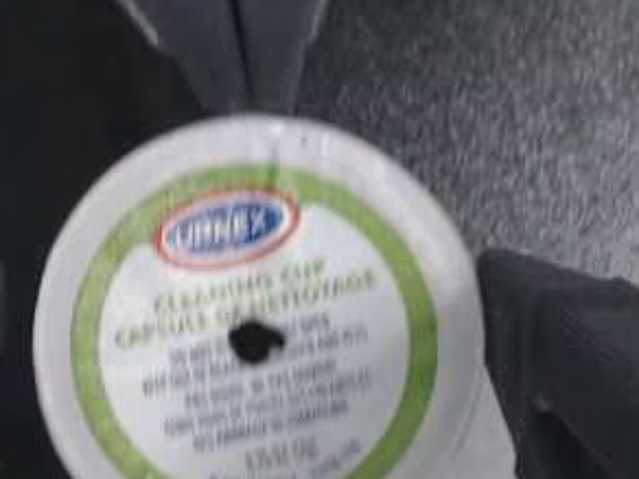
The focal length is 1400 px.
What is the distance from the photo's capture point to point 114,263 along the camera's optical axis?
14.2 centimetres

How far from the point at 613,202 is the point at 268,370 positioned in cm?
7.2

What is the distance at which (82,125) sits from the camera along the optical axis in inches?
7.40

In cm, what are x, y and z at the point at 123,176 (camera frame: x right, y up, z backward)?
(-2.0, 0.7, -14.2)

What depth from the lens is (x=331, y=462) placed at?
14.1 centimetres

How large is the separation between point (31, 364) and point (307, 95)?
5.2cm

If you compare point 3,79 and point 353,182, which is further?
point 3,79

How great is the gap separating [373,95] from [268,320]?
5.9 centimetres

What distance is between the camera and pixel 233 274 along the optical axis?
143 mm

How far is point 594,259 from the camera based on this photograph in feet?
0.634

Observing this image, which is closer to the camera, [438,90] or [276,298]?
[276,298]

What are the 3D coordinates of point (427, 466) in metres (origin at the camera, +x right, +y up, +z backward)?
(0.011, -0.023, -0.141)

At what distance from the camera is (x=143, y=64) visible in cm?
19.0

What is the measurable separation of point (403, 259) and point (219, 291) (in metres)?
0.019

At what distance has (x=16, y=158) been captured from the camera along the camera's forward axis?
0.187m

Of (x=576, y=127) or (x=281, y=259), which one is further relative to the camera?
(x=576, y=127)

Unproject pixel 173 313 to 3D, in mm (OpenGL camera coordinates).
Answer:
(-15, -8, -142)

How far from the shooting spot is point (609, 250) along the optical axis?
194 mm

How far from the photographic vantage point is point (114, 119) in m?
0.189

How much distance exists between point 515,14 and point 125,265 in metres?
0.080

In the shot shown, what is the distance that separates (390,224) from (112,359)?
0.032 metres
